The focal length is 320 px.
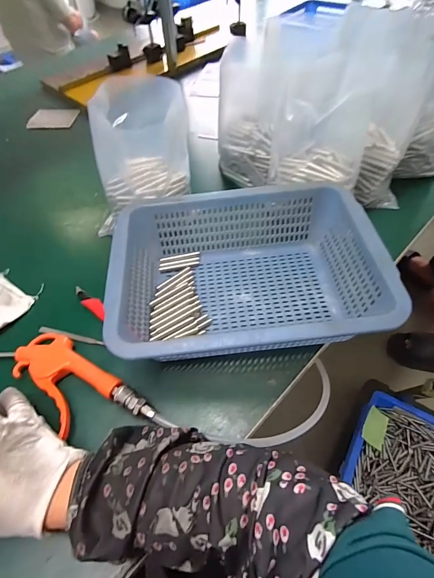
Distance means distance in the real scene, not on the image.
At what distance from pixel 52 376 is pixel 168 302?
15.9 centimetres

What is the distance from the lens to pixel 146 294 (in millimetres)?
410

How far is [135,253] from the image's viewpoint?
409 mm

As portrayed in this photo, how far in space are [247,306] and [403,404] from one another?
73.0 centimetres

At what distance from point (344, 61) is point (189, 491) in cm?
58.4

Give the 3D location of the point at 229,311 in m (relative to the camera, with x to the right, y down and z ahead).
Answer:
(0.017, 0.030, 0.426)

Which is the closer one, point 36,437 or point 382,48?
point 36,437

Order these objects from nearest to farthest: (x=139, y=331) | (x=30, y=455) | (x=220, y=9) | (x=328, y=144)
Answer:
(x=30, y=455), (x=139, y=331), (x=328, y=144), (x=220, y=9)

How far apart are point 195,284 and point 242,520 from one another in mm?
286

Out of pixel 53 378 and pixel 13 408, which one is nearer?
pixel 13 408

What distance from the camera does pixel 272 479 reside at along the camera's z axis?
0.25m

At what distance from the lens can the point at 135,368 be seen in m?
0.41

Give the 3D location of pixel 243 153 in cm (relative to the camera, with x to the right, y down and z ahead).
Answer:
(4.3, -22.2, 52.3)

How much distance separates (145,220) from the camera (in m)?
0.43

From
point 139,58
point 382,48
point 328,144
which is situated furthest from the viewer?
point 139,58

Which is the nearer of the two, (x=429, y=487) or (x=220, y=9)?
(x=429, y=487)

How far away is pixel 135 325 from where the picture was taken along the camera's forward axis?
358 millimetres

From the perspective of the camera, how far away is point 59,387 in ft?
1.23

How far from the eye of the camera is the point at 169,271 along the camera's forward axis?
1.558 feet

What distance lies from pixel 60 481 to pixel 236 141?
0.52 metres

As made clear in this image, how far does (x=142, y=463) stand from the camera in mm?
278

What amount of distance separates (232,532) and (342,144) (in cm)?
53.2

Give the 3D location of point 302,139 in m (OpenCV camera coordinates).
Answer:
(0.139, -0.244, 0.522)
